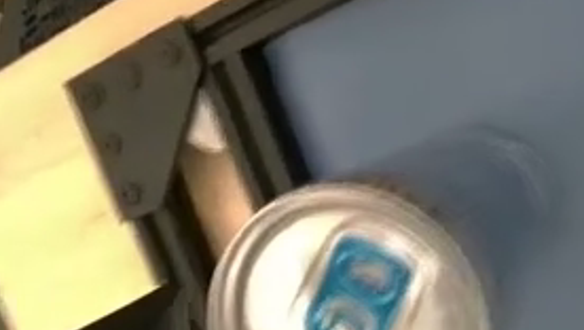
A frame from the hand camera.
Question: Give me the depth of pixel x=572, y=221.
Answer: About 23.3 cm from the camera.

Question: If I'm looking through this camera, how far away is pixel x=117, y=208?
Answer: Around 28.1 cm.

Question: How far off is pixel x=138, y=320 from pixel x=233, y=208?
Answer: My estimate is 18.9 cm.

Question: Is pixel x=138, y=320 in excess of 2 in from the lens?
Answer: yes

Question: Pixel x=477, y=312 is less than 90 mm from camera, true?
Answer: no

